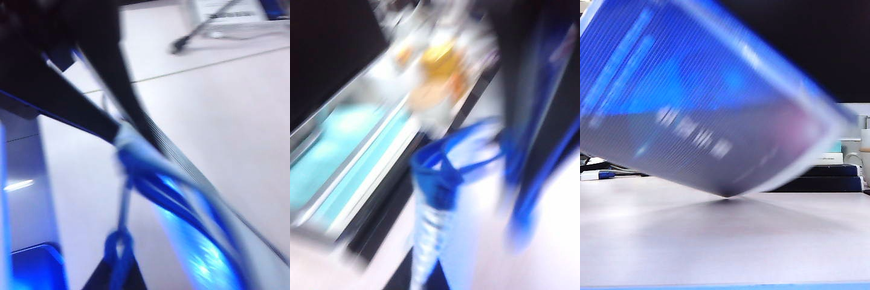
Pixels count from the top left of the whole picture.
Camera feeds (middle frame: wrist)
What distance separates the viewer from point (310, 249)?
0.463 metres

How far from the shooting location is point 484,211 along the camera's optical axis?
0.415 m

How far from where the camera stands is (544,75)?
3.69 inches

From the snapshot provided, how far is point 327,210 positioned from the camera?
388 millimetres

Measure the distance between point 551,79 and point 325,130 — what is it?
52.1cm

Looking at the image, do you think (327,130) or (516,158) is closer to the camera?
(516,158)

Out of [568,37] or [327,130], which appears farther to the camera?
[327,130]

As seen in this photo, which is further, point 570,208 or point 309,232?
point 309,232

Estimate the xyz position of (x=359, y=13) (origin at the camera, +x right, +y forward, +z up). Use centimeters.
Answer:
(-13.5, 50.0, 23.6)

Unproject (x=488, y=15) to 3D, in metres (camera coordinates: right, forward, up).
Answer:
(0.021, 0.106, 0.050)

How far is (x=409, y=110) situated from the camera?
0.589 metres

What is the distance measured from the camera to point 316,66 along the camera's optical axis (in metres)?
0.431

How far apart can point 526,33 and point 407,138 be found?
43.4 cm

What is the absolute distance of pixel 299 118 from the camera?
412 mm

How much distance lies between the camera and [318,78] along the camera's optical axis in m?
0.436

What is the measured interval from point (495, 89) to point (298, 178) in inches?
17.27

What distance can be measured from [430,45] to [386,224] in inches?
17.73
